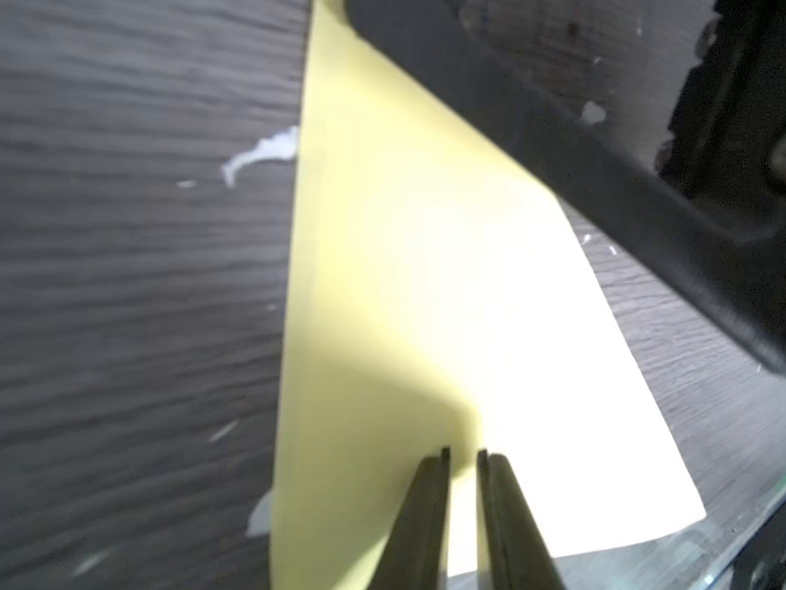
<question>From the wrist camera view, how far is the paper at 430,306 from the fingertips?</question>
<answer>My estimate: 0.041 m.</answer>
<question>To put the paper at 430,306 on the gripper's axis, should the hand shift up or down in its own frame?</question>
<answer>It's up.</answer>
